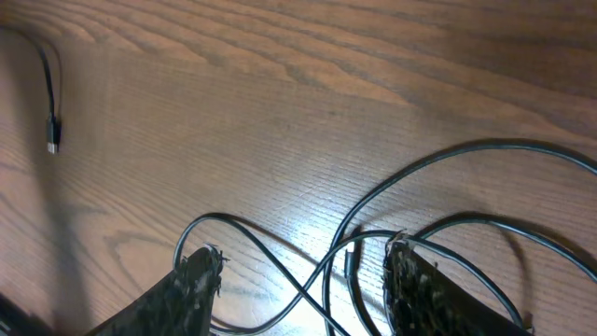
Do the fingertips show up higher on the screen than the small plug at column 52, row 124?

no

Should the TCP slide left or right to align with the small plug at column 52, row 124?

left

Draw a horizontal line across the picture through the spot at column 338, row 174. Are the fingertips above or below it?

below

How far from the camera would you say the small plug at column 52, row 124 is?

14.2 in

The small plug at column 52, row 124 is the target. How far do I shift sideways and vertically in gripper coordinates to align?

11.6 in left, 1.3 in down

